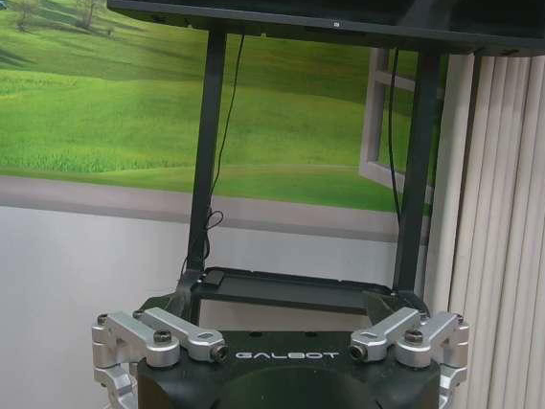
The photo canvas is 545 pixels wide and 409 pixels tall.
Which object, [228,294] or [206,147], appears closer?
[228,294]

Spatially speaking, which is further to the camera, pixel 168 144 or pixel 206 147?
pixel 168 144

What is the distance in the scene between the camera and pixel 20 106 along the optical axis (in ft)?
3.263

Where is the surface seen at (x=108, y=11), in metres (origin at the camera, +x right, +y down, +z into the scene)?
(-0.445, -0.524, 1.004)

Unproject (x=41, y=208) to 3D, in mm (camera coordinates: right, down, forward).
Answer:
(-641, 11, 1007)

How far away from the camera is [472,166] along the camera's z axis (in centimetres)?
94.0

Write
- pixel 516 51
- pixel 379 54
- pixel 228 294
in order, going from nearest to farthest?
pixel 228 294 < pixel 516 51 < pixel 379 54

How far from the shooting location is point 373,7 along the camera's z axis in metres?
0.799

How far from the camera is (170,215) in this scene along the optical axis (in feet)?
3.382

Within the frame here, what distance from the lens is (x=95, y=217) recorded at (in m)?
1.017

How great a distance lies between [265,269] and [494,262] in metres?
0.580

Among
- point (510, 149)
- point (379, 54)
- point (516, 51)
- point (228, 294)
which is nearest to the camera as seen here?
point (228, 294)

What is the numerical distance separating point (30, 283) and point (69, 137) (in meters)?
0.423

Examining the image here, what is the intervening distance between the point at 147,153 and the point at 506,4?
35.53 inches

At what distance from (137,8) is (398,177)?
0.777m

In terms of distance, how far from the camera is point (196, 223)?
911 mm

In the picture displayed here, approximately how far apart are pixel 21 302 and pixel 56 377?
0.783ft

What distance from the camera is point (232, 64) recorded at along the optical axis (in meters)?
1.024

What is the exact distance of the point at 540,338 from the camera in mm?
947

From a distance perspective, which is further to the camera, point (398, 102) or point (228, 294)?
point (398, 102)

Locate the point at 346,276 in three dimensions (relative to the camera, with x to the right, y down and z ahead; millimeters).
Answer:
(208, 205, 1070)

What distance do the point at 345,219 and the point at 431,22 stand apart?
51.5cm

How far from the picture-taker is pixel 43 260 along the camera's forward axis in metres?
1.012
